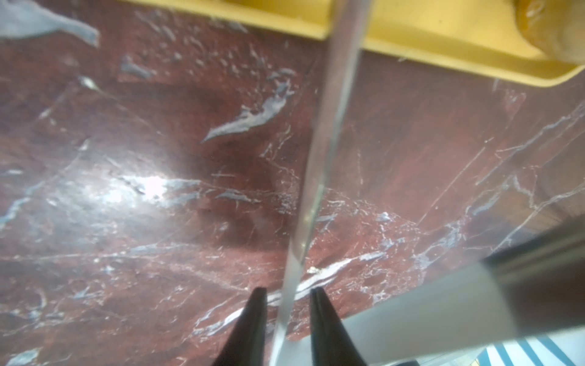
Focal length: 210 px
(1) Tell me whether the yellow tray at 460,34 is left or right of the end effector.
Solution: Right
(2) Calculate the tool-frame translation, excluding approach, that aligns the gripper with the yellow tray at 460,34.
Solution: 7.0 centimeters to the right / 10.0 centimeters up
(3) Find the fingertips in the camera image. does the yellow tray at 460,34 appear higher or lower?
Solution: Higher
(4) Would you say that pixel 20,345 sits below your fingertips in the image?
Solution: Yes
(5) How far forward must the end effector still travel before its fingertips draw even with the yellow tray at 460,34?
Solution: 3.9 centimeters
